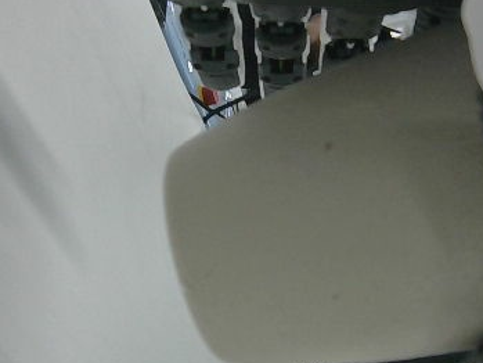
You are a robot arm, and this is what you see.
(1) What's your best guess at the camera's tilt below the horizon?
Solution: About 11 degrees
